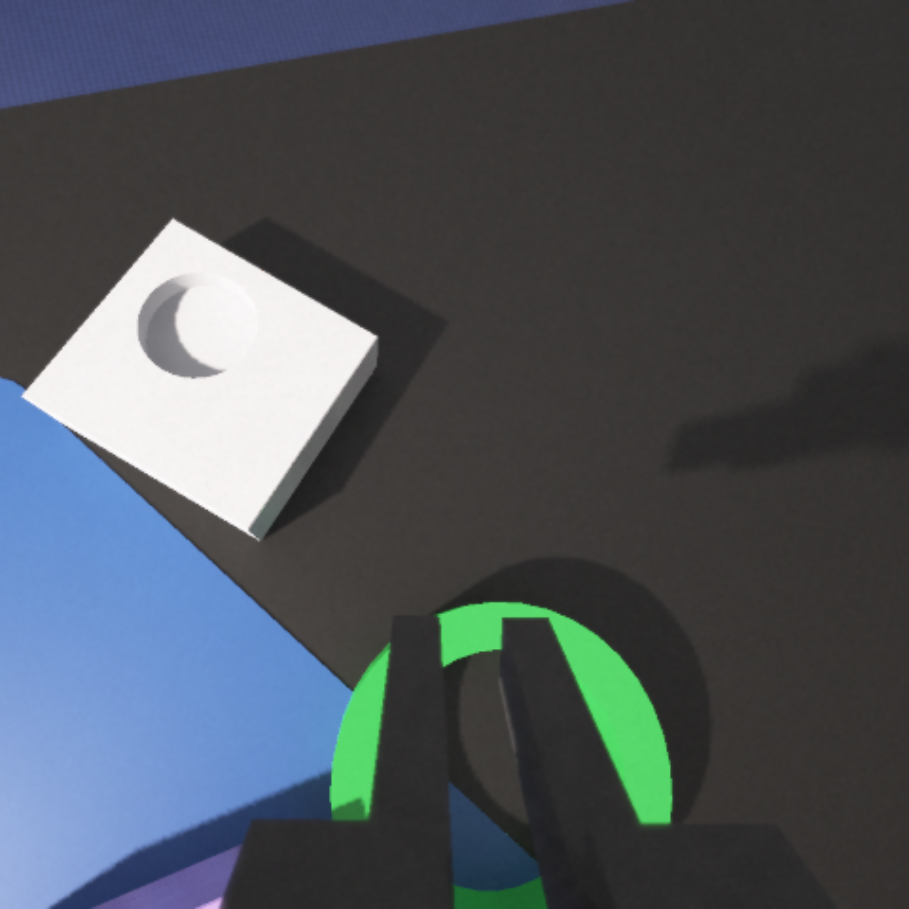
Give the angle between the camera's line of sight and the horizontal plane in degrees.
73°

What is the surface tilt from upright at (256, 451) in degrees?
90°

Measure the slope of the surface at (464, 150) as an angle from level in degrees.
0°

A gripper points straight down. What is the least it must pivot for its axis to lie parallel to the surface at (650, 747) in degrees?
90°

